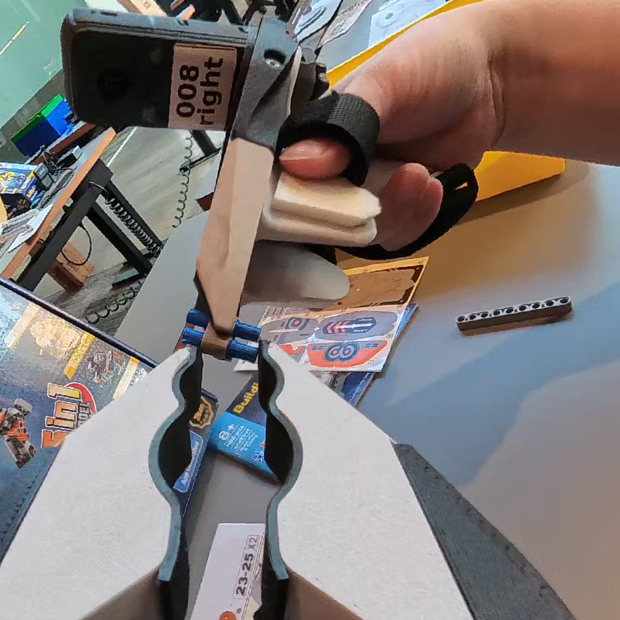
Prompt: For the long grey beam at (514,314) and the point at (1,46), whose distance to the camera is larger?
Response: the point at (1,46)

Prompt: I'd like to know how much farther the point at (492,242) is than the point at (286,226) from where the camera is. [millimetres]
Response: 278 mm

Prompt: Which would the camera see as farther away: the point at (228,607) or the point at (267,472)?
Response: the point at (267,472)

Prompt: Range to the point at (499,394), in millimetres?
Response: 339 mm

Prompt: How far is it from the long grey beam at (514,314) over to the point at (228,607), in millimetres?
Response: 284 mm

Prompt: Q: distance between the point at (499,394) and the point at (1,46), in millimetres?
Response: 5885 mm

Prompt: depth of the point at (513,381)
[millimetres]
Response: 341 mm

